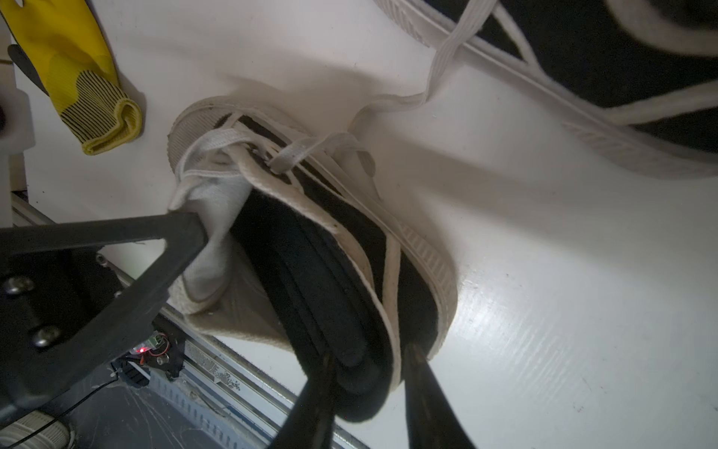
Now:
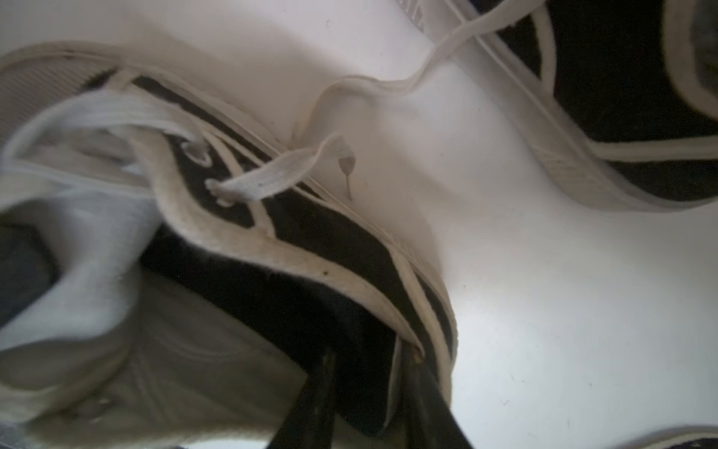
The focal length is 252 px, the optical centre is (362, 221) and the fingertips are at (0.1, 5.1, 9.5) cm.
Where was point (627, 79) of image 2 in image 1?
[596, 46]
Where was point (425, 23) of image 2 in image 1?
[426, 41]
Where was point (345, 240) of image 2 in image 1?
[356, 222]
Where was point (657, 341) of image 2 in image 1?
out of view
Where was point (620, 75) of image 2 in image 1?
[587, 44]
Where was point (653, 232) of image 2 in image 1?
out of view
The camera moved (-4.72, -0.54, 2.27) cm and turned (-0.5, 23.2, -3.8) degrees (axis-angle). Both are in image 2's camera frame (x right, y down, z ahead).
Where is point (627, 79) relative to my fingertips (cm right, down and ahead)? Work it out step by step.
In image 1: (596, 46)
Lens distortion: small
With the camera's turn undone = (596, 46) rotated by (0.5, -23.2, 3.8) degrees = (461, 93)
Parallax in x = 461 - 627 = -166 px
Pixels from centre = 461 - 362 = 99 px
Depth = (focal length × move right - pixels from centre × move ahead) / parallax = (252 × (-4.72) - 99 × 2.27) / (-166) = (-1189.44 - 224.73) / (-166) = -1414.17 / (-166) = 8.5 cm
Right of the camera ≈ 8.9 cm
Down from the camera ≈ -4.5 cm
From the fingertips = (right, down, depth) - fingertips = (8.9, -4.5, 8.5) - (0.1, 5.1, 9.5) = (8.8, -9.6, -1.0) cm
Would closing now pinch that exact spot? no
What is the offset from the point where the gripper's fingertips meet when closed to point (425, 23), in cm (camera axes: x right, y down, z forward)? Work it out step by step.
In image 1: (426, 41)
Lens distortion: small
With the camera's turn undone = (426, 41) rotated by (0.5, -23.2, 3.8) degrees = (334, 44)
Parallax in x = 334 - 425 = -91 px
Pixels from centre = 334 - 362 = -28 px
Depth = (focal length × move right - pixels from centre × move ahead) / parallax = (252 × (-4.72) - (-28) × 2.27) / (-91) = (-1189.44 - (-63.56)) / (-91) = -1125.88 / (-91) = 12.4 cm
Right of the camera ≈ 3.1 cm
Down from the camera ≈ -9.1 cm
From the fingertips = (right, down, depth) - fingertips = (3.1, -9.1, 12.4) - (0.1, 5.1, 9.5) = (3.0, -14.2, 2.9) cm
Would closing now pinch that exact spot? no
